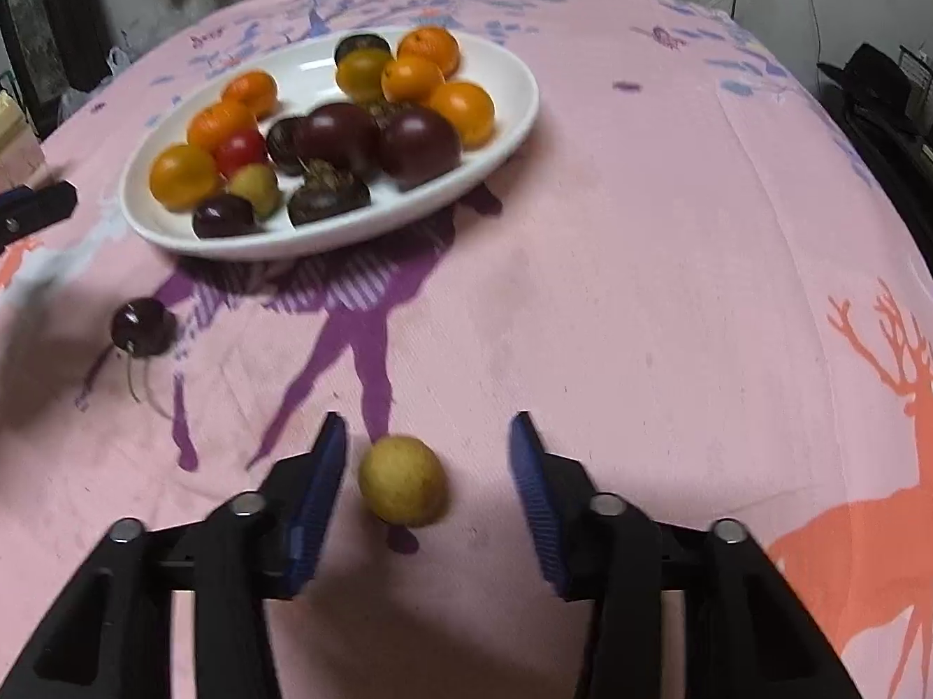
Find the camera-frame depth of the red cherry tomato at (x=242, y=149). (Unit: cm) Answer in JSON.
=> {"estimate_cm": 20.2}
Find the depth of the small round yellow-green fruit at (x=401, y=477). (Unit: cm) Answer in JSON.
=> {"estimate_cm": 11.2}
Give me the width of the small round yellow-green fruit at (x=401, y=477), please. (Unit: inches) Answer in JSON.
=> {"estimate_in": 1.0}
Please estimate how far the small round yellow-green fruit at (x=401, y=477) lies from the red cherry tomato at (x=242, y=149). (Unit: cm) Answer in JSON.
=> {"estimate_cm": 18.5}
